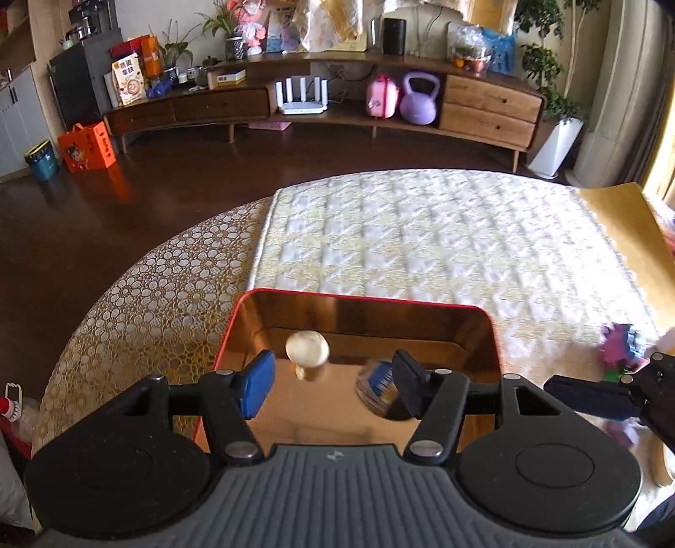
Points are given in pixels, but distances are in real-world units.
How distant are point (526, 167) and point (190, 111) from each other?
1.87 metres

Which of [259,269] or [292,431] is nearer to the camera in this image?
[292,431]

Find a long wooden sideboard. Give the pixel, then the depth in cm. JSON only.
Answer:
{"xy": [321, 106], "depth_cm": 146.2}

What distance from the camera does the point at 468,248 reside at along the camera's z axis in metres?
0.34

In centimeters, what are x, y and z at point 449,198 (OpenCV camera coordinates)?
(15.8, -11.4, 40.4)

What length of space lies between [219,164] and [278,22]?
875 millimetres

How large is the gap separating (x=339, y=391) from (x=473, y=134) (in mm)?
1520

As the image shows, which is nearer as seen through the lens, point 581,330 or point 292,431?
point 292,431

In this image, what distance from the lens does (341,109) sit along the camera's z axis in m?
1.49

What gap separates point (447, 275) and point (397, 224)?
0.297 feet

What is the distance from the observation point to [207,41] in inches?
53.34

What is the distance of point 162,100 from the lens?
53.63 inches

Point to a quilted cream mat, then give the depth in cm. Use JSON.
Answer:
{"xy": [443, 253], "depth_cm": 33.4}

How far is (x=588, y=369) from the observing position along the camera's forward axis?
9.16 inches

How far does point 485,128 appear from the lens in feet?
4.22

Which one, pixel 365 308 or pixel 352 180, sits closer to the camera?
pixel 365 308

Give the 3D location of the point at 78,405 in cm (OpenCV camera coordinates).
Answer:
(-24.7, 12.0, 21.3)

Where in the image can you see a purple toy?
[620, 343]

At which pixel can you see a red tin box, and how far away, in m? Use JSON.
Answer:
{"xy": [363, 300], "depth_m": 0.219}

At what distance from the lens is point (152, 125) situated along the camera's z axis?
1485 millimetres

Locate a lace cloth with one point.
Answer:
(139, 303)

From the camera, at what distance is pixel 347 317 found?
0.781ft
